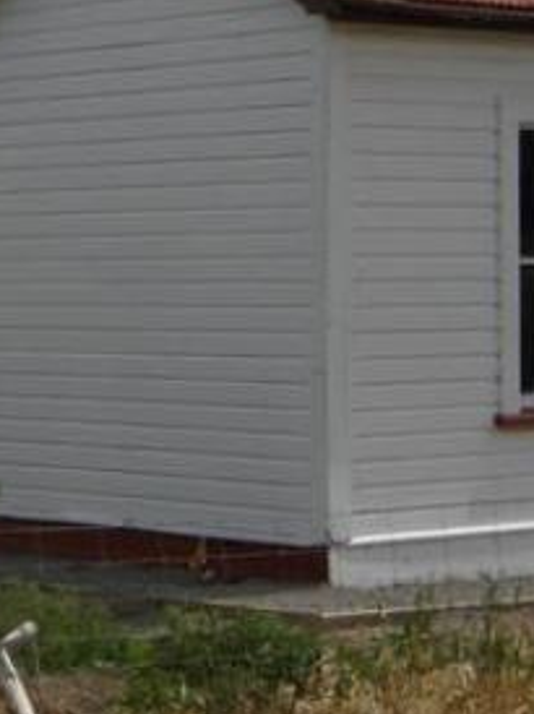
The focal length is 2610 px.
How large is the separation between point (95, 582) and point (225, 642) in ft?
14.0

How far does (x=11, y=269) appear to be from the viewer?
16342 millimetres

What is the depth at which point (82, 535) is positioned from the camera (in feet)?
51.4

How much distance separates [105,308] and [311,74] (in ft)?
7.23

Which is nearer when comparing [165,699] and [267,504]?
[165,699]

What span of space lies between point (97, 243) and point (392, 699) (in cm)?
686

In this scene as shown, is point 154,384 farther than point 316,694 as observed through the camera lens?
Yes

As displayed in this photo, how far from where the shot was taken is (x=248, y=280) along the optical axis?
14693mm

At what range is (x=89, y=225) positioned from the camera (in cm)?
1577

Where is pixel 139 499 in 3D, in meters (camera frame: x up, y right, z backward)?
(-0.83, -0.75, -15.37)

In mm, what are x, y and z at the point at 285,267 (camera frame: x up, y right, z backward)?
(497, 101, -14454)

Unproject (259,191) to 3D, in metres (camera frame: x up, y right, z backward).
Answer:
(0.93, -0.04, -14.65)

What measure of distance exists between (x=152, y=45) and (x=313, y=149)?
1596 millimetres

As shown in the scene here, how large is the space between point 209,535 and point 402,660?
15.4 feet

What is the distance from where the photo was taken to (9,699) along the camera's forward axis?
8.95 metres

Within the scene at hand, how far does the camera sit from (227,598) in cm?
1373

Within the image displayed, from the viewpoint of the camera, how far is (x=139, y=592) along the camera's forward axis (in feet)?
46.3

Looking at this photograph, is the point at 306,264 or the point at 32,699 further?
the point at 306,264

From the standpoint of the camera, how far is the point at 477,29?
48.4ft

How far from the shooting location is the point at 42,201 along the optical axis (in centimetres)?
1612

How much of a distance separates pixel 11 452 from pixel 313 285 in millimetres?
2921
